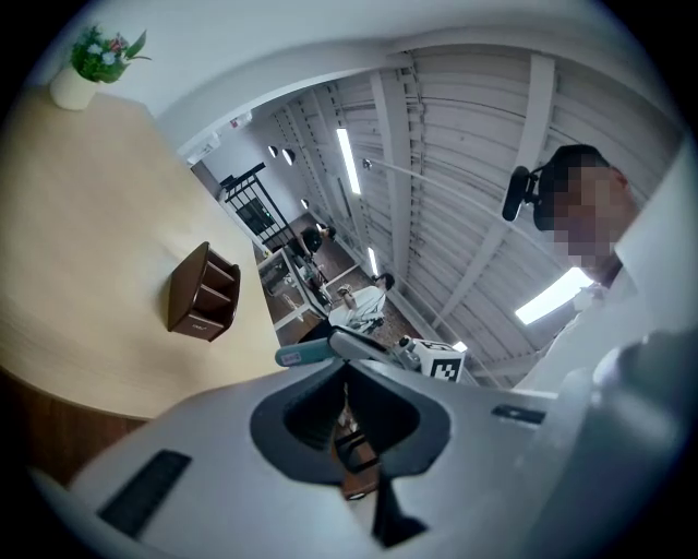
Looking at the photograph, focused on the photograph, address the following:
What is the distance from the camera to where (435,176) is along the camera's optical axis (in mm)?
1846

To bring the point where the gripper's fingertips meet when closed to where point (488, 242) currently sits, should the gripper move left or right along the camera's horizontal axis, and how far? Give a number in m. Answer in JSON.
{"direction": "right", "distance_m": 1.494}

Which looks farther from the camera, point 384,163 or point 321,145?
point 321,145

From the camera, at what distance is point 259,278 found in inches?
29.72

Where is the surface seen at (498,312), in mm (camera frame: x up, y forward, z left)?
(-564, 2115, -2462)

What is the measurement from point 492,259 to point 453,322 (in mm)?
2179

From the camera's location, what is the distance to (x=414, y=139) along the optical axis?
65.91 inches

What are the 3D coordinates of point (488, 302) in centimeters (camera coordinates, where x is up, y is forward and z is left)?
(-41.0, 225.0, -232.5)

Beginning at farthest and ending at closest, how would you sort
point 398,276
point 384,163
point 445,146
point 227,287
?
point 398,276 > point 384,163 > point 445,146 > point 227,287

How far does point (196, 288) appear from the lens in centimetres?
22.0

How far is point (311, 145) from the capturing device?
12.357 ft

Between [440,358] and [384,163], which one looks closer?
[440,358]

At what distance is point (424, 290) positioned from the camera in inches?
154.86

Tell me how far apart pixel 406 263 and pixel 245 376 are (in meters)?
3.95

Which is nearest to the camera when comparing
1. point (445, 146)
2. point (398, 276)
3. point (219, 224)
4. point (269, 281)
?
point (219, 224)

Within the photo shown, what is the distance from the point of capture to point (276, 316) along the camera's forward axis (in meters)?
2.38

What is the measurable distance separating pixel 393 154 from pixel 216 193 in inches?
142.64

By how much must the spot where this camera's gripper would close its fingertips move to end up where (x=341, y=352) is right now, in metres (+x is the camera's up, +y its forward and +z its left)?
(-0.042, 0.092, 0.016)

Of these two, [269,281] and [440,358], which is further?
[269,281]

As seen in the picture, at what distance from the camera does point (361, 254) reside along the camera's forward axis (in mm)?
4481

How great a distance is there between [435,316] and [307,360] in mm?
4324

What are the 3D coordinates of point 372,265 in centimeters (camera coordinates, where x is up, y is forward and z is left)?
(33.6, 436.4, -64.3)

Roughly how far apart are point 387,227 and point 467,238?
6.411 feet

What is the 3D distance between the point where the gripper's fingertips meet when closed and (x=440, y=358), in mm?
149

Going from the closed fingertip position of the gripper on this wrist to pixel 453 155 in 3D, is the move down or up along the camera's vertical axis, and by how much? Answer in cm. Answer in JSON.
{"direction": "up", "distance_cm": 146.5}

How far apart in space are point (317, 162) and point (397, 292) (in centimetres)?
430.9

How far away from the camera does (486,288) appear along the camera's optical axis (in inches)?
84.16
